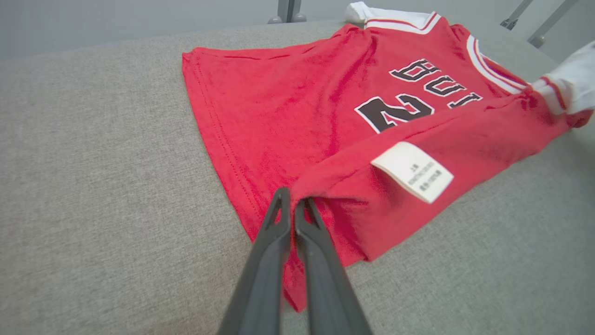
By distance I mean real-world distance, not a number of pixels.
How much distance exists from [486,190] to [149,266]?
0.925 feet

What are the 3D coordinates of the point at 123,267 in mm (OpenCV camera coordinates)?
(-101, 53, 127)

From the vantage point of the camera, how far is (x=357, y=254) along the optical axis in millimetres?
149

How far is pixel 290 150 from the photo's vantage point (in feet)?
0.598

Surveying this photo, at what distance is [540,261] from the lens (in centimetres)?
19.1

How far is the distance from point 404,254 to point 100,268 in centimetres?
19.5

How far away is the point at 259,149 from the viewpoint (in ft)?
0.587

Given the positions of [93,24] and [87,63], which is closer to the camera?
[87,63]

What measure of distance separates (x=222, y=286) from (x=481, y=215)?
21.9cm

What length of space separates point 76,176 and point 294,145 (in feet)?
0.515

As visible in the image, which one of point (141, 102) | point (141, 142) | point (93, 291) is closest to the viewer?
point (93, 291)

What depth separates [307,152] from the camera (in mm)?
182

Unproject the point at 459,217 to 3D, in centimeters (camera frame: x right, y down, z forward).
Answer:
(13.8, 3.4, 18.9)

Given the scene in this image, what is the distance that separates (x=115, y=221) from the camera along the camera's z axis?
0.455 feet

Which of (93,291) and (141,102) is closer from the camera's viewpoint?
(93,291)

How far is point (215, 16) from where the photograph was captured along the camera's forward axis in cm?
49.8

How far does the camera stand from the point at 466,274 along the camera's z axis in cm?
16.8

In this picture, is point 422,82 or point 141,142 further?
point 422,82

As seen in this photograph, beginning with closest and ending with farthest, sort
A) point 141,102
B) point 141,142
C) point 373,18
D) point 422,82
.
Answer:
point 141,142 < point 141,102 < point 422,82 < point 373,18

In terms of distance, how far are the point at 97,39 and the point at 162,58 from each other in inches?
14.14

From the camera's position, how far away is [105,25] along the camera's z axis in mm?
418

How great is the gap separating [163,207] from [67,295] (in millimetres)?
67

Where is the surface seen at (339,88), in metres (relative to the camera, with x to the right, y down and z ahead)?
(0.041, -0.089, 0.224)
